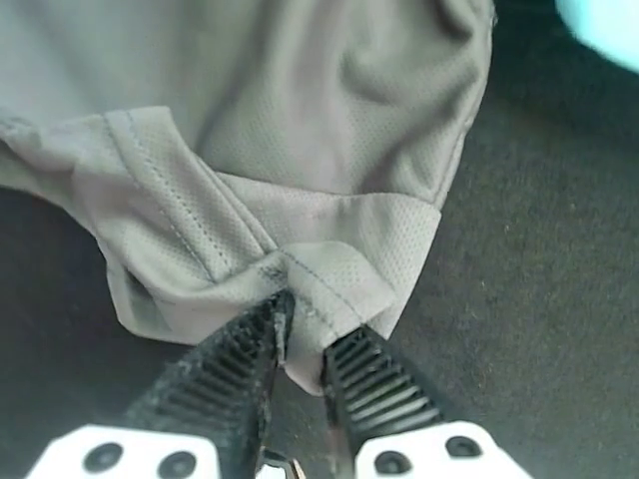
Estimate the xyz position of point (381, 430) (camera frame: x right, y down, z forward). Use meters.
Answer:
(0.012, 0.036, 0.083)

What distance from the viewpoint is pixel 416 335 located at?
20.4 centimetres

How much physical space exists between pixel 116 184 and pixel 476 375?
0.568ft

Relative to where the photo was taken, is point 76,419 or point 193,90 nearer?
point 193,90

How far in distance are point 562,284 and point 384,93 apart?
0.116 m

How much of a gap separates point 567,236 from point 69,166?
19.6 centimetres

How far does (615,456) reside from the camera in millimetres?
223

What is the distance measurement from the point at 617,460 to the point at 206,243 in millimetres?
228

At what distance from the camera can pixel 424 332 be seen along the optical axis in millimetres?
204

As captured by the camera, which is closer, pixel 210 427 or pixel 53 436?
pixel 210 427

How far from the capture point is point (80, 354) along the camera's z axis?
0.666ft

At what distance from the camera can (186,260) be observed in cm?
15.6

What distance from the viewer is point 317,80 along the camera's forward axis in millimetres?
162

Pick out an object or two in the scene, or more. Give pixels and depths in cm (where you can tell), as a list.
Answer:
- light-blue shirt (598,25)
- grey shirt (301,131): 16.4 cm

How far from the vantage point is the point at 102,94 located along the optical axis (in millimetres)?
165

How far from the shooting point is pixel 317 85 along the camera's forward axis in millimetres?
162

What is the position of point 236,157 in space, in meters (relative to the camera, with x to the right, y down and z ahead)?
(-0.029, -0.028, 0.165)

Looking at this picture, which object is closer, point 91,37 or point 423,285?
point 91,37
